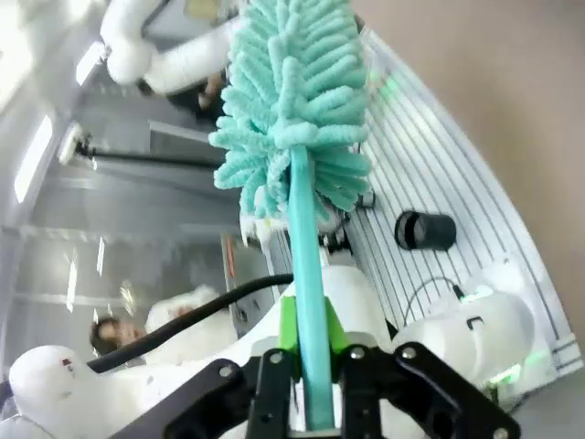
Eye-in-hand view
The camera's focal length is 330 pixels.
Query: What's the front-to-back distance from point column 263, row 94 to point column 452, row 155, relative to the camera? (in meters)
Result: 0.455
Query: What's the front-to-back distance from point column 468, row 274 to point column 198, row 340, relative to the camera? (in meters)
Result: 0.795
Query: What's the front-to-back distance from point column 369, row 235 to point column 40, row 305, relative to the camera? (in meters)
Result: 1.098
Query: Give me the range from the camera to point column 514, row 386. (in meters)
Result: 0.409
